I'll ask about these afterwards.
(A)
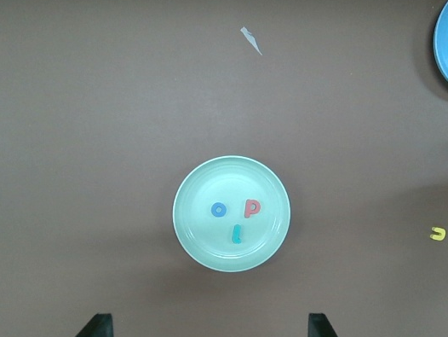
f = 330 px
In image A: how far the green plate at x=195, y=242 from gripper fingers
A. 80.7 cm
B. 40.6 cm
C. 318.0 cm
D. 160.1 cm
B.
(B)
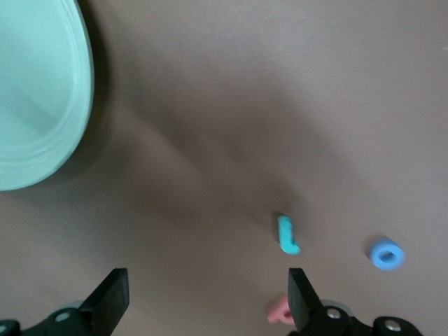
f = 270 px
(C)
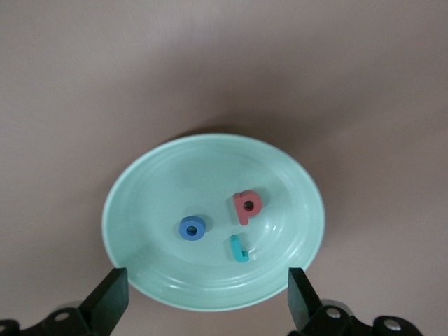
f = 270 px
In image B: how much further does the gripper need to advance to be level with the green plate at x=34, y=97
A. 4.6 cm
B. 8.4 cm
A.
